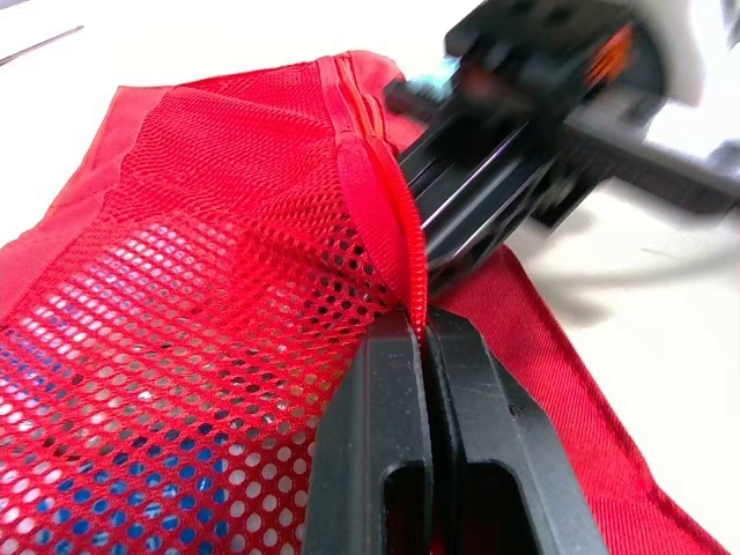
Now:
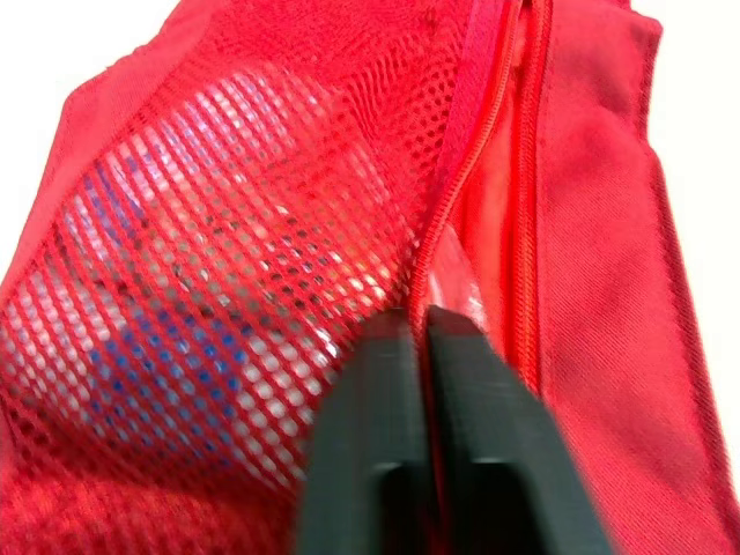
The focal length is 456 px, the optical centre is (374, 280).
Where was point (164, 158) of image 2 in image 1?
moved
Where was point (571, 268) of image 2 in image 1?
out of view
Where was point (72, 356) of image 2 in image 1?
out of view
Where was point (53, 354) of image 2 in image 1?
out of view
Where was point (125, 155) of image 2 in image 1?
moved
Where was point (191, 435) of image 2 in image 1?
out of view
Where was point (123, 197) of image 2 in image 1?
moved
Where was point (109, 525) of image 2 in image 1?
out of view
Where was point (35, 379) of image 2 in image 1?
out of view
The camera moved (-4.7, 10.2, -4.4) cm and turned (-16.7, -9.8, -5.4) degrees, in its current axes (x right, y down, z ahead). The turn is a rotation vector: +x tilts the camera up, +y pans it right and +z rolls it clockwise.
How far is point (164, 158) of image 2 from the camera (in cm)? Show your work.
Same point in image 1: it moved, so can't triangulate
Depth: about 10.5 cm
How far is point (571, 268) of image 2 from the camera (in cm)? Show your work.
Same point in image 1: out of view, so can't triangulate
Depth: about 10.6 cm
